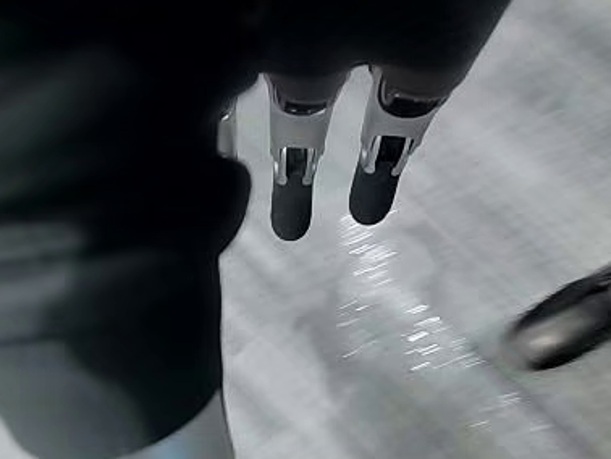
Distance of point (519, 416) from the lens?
535mm
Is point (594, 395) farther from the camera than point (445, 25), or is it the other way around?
point (594, 395)
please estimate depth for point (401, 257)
610mm
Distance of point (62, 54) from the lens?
55mm
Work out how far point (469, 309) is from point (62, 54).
582mm
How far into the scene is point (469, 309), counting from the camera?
582mm
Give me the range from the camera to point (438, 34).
83mm
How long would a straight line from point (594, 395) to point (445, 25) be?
571mm
